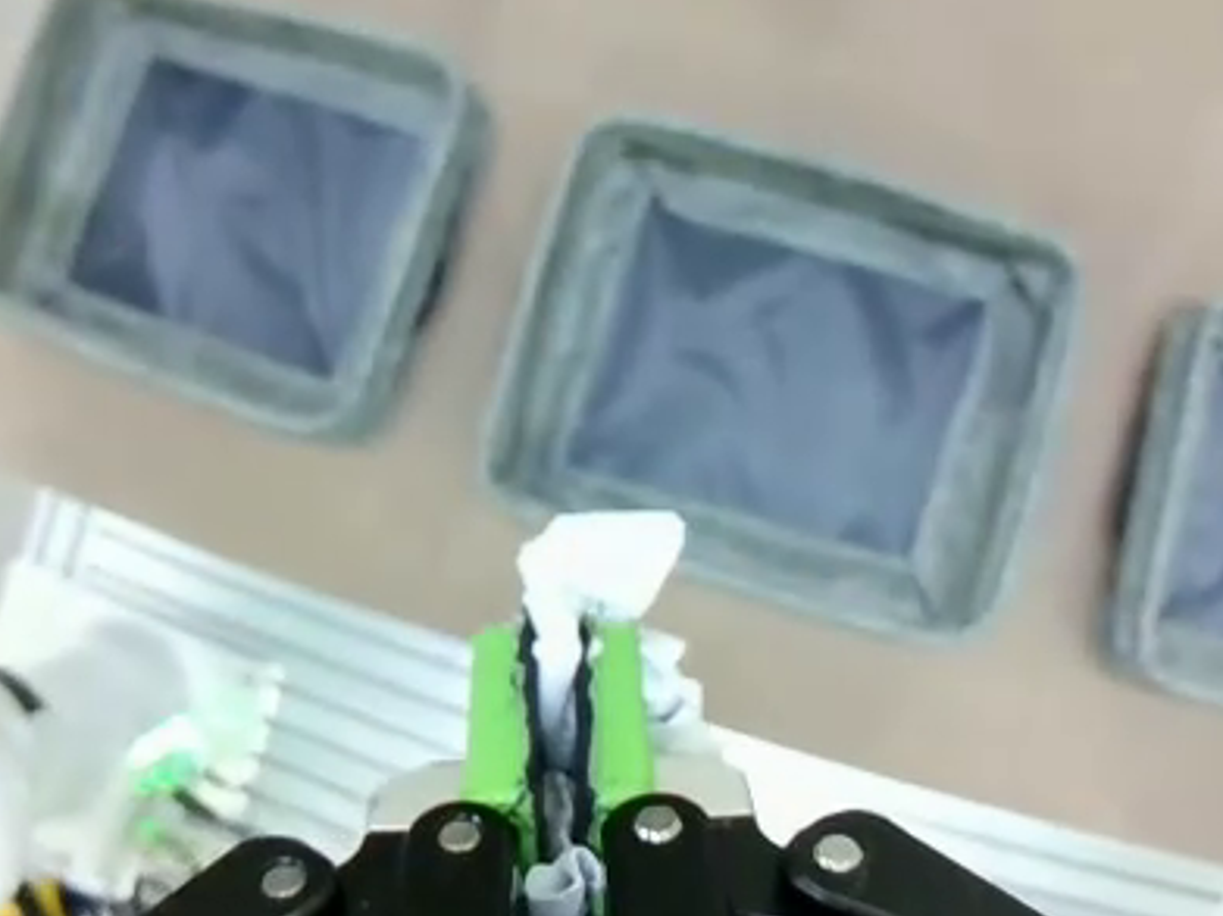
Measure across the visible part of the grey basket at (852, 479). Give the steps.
Physical span ≈ 23.7 cm
Edges: (721, 579), (847, 172)
Apparent span = √((847 - 721)² + (579 - 172)²) = 426 px
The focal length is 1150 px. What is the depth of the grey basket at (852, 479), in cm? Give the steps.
Distance = focal length · physical span / apparent span = 1150 · 23.7 / 426 = 64.0 cm
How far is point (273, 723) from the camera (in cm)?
83.0
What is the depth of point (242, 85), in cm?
70.3
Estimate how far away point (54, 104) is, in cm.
68.3
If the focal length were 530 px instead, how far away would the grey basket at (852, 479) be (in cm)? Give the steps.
Distance = focal length · physical span / apparent span = 530 · 23.7 / 426 = 29.5 cm
